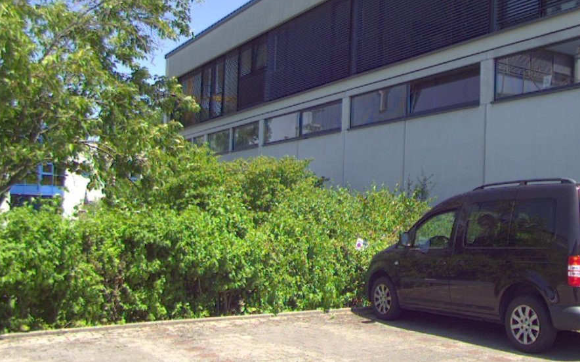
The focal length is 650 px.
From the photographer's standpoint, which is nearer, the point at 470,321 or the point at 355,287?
the point at 470,321

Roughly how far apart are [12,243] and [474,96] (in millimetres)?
10369

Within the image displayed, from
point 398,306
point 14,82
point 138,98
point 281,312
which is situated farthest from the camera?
point 138,98

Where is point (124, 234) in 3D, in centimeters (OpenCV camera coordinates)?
(-220, 70, 885)

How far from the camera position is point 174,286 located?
351 inches

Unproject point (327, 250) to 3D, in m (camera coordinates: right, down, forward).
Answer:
(0.63, 1.08, 10.43)

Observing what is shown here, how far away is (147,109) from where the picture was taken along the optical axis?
38.4ft

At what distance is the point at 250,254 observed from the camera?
9.28 m

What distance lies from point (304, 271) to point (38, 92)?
5.04m

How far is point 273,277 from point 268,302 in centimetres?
35

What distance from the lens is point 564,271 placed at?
6.46 m

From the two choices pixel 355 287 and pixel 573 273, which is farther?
pixel 355 287

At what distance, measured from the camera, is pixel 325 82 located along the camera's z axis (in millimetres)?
20044

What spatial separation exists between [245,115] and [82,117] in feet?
47.9

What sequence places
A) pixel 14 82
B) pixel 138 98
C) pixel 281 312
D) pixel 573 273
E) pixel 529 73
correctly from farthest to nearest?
1. pixel 529 73
2. pixel 138 98
3. pixel 281 312
4. pixel 14 82
5. pixel 573 273

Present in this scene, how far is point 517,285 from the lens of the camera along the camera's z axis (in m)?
7.21

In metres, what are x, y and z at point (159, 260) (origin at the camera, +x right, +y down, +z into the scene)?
(-1.71, 1.02, 8.71)

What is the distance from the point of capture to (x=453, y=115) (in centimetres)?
1492

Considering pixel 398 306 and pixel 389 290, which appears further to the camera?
pixel 398 306

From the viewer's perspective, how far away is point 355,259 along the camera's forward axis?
34.4ft

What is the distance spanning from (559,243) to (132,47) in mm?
9802

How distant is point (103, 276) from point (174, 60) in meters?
25.5

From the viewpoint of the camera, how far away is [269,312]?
9.22 metres
